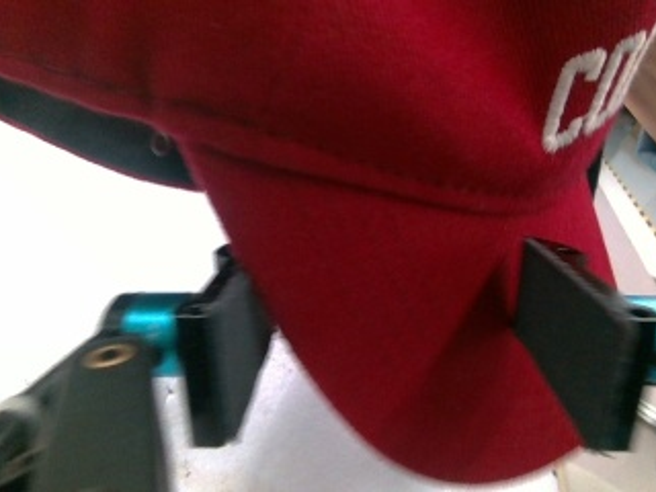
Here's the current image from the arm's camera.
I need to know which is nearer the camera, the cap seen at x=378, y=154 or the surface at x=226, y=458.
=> Looks like the cap seen at x=378, y=154.
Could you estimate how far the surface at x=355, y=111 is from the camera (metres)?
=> Depth: 0.096 m.
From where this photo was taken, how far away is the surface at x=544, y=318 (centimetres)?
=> 8.9 cm from the camera.
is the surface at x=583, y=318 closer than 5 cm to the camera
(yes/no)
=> no
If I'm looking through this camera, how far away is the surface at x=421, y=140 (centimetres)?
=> Depth: 10.2 cm.
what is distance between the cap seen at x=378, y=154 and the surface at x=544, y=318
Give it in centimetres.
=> My estimate is 5.1 cm.
